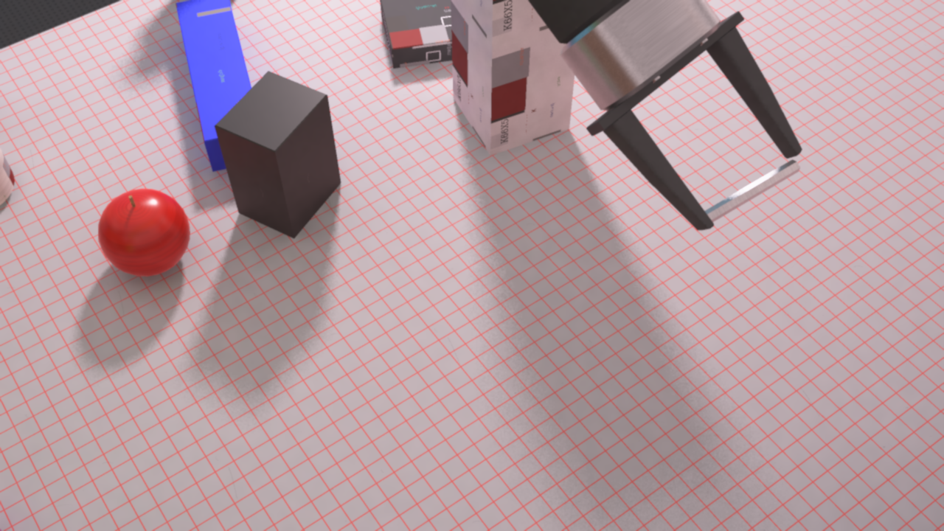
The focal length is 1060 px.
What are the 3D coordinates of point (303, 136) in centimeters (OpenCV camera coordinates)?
(-12.3, -9.4, 77.4)

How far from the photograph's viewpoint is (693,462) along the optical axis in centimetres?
70.9

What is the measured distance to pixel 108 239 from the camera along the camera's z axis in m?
0.763

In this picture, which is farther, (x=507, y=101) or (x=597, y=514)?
(x=507, y=101)

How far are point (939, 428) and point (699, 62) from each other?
0.384 metres

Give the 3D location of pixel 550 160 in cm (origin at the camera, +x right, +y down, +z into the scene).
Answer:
(6.5, -8.7, 87.4)

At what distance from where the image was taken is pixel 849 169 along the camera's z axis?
867 mm

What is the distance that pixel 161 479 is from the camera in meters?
0.703

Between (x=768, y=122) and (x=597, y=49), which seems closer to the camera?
(x=597, y=49)

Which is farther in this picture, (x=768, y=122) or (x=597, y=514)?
(x=597, y=514)

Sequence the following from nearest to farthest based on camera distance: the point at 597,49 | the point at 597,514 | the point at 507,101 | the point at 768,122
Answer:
the point at 597,49 → the point at 768,122 → the point at 597,514 → the point at 507,101

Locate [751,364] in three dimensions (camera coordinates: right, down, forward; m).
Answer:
(0.199, 0.071, 0.755)

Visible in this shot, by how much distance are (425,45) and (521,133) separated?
0.128 metres

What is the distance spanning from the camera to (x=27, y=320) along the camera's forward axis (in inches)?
30.71

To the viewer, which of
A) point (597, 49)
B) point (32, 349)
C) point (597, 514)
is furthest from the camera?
point (32, 349)

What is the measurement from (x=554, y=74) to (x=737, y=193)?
292mm

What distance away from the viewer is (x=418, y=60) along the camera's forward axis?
938 millimetres

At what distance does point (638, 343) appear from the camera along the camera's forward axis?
0.766 meters

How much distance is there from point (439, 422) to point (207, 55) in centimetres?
38.9

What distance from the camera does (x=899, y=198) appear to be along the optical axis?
84.8 cm

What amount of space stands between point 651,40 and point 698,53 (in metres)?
0.040

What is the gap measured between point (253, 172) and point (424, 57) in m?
0.227

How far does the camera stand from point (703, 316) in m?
0.780
